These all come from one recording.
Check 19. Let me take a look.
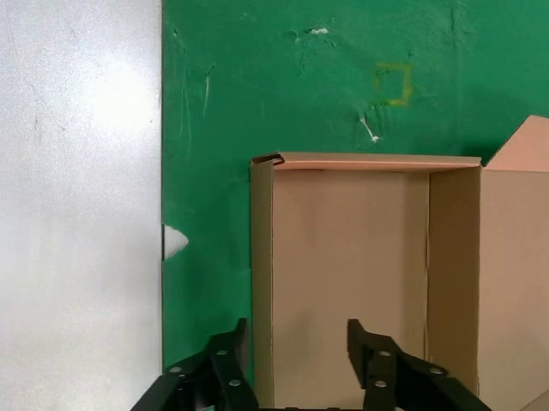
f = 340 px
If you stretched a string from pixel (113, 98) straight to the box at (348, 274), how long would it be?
226 mm
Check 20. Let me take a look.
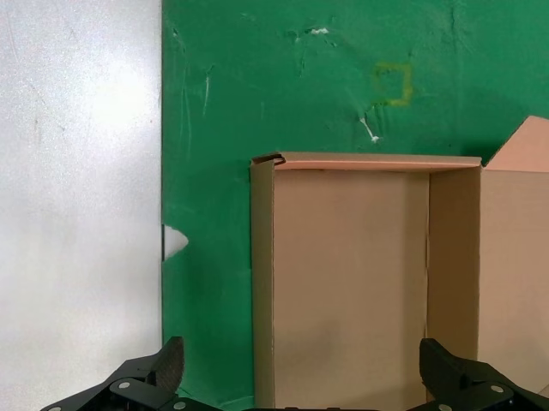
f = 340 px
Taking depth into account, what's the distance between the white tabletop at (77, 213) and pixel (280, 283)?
153 mm
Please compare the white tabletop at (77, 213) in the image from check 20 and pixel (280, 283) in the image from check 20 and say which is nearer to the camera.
the white tabletop at (77, 213) in the image from check 20
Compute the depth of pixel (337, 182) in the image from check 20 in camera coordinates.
285 mm
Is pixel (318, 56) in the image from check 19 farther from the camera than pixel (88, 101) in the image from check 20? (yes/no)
yes
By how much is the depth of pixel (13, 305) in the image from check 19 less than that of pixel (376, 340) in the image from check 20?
101 mm
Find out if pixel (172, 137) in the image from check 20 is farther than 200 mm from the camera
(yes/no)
yes
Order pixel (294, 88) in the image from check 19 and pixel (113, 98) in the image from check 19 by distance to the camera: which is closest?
pixel (113, 98) in the image from check 19
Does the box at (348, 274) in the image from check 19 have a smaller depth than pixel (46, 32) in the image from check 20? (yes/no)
no
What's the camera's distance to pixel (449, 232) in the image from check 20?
303 mm
